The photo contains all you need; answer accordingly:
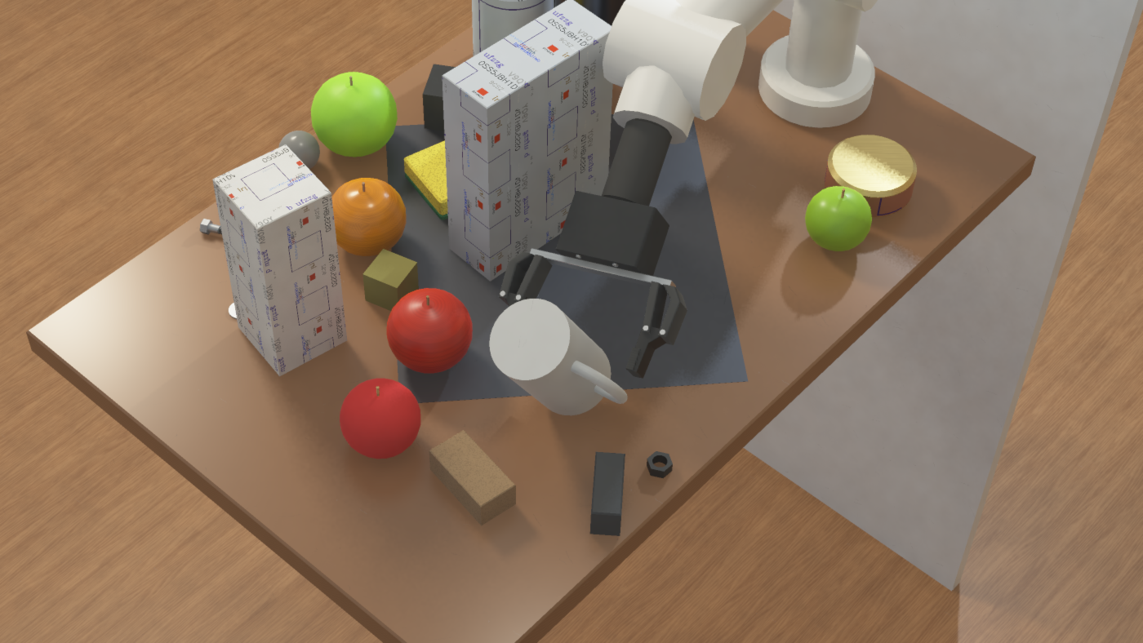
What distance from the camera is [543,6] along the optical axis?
1.835 meters

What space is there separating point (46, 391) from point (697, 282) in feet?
4.561

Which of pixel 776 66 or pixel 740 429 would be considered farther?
pixel 776 66

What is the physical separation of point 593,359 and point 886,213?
0.382 meters

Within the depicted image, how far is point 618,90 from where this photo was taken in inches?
74.88

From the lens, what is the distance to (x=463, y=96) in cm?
158.3

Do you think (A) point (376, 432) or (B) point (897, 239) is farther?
(B) point (897, 239)

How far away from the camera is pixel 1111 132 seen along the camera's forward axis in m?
3.202

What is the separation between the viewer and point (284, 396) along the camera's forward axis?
163.4 cm

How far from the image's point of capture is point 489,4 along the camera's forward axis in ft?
5.982

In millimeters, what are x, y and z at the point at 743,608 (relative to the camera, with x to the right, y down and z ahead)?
(234, 391, 2563)

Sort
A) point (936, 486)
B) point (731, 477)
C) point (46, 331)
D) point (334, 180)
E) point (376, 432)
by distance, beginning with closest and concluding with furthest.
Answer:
point (376, 432)
point (46, 331)
point (334, 180)
point (936, 486)
point (731, 477)

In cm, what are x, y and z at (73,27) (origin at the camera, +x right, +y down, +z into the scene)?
(-88.1, -52.1, 332.7)

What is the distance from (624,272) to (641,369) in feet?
0.280

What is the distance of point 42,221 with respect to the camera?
9.890ft

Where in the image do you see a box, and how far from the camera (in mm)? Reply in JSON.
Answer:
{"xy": [526, 135], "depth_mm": 1631}

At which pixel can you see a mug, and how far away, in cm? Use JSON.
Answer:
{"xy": [552, 358], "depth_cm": 150.8}

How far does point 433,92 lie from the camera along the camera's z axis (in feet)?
5.995

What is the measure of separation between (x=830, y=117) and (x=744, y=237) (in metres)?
0.177
